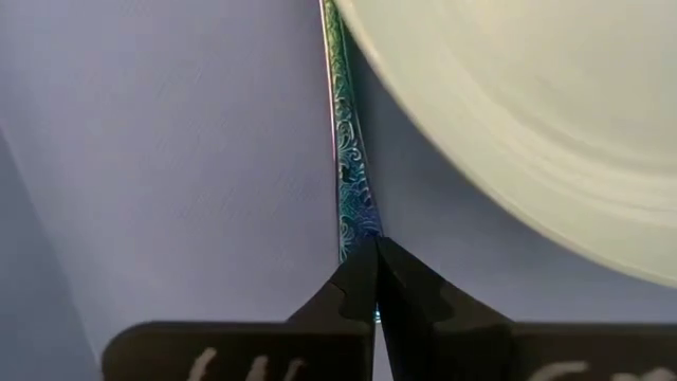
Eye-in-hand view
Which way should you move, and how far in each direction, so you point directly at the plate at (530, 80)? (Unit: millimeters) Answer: 41 right, 51 up
